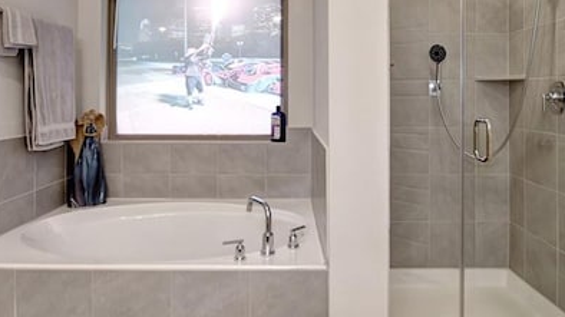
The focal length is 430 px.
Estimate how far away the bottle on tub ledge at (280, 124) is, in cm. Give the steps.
Endpoints: (279, 105), (278, 142)
Actual size ≈ 23.7 cm
Apparent size = √((279 − 278)² + (142 − 105)²) = 37 px
Distance from the camera = focal length × actual size / apparent size = 430 × 23.7 / 37 = 275.4 cm
